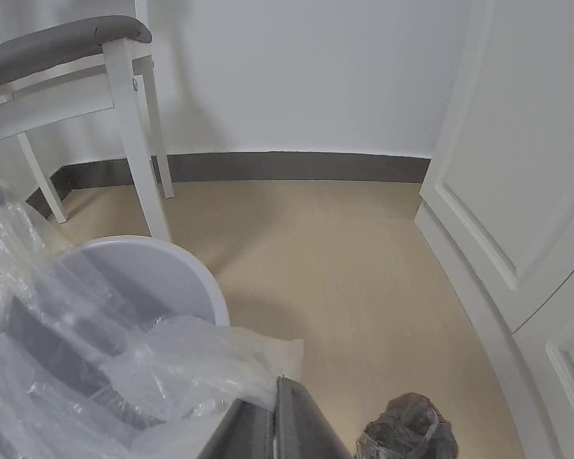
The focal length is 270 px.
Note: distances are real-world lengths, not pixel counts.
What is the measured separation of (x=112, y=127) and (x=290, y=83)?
0.516 meters

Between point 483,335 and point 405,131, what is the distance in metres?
0.592

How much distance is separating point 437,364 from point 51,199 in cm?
95.7

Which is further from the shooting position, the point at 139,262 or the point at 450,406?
the point at 450,406

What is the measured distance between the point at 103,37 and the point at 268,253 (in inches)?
18.60

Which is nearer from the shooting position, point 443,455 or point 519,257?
point 443,455

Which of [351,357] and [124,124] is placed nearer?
[124,124]

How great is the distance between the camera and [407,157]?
2.636ft

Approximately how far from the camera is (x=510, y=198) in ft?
1.181

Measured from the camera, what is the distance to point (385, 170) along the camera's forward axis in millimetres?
826

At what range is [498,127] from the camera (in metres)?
0.371

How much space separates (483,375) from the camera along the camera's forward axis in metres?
0.371

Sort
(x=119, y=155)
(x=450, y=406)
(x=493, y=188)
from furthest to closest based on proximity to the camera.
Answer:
(x=119, y=155)
(x=493, y=188)
(x=450, y=406)

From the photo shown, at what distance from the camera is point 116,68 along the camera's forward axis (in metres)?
0.219

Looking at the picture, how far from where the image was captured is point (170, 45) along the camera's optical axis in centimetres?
55.3

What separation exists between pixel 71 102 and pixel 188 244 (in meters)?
0.403

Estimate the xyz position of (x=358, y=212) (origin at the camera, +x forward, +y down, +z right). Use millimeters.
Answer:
(712, -46, 193)

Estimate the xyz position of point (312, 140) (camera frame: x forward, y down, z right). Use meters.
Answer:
(0.756, -0.255, 0.074)

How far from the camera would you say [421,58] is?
2.010ft

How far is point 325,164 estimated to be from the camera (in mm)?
800

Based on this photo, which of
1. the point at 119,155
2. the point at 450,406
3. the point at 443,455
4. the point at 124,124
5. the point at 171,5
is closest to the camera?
the point at 443,455

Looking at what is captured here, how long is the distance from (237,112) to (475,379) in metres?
0.797

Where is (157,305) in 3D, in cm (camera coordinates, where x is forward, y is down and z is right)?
(27.6, 8.6, -14.7)
